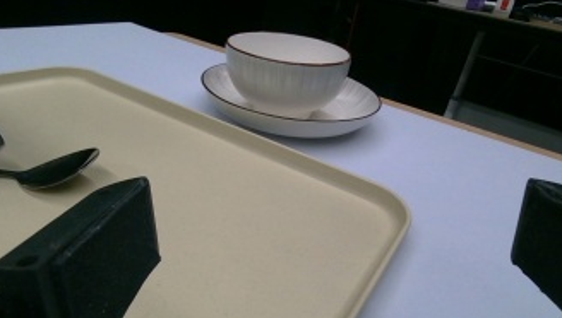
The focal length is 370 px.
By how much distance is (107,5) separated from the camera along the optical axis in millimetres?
1189

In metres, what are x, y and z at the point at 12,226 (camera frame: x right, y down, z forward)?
(-0.140, 0.036, 0.200)

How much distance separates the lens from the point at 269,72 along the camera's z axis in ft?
0.992

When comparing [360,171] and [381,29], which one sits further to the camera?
[381,29]

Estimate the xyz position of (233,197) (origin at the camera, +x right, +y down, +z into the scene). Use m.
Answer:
(-0.030, 0.025, 0.244)

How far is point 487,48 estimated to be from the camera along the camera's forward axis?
4.934 ft

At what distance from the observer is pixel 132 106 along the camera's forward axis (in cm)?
35.0

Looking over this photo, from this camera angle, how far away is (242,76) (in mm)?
320

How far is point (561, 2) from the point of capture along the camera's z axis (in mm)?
1358

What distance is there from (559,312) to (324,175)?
0.524 feet

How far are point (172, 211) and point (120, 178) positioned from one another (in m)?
0.048

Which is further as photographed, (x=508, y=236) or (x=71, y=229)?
(x=508, y=236)

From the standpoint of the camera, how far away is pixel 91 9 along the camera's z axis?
3.771ft

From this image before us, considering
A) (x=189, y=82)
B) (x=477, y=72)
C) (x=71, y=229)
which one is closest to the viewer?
(x=71, y=229)

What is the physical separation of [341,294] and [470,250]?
0.334ft

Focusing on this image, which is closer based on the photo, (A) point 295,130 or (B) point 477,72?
(A) point 295,130

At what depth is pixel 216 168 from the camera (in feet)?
0.892

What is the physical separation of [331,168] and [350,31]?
1.513m

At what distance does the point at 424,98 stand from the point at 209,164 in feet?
5.212

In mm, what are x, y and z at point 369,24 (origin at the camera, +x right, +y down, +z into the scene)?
(380, -575, 1600)

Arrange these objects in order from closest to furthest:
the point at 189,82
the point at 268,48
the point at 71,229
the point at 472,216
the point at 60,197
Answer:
the point at 71,229
the point at 60,197
the point at 472,216
the point at 268,48
the point at 189,82

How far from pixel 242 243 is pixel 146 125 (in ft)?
0.534

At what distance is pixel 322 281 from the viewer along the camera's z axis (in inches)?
7.38
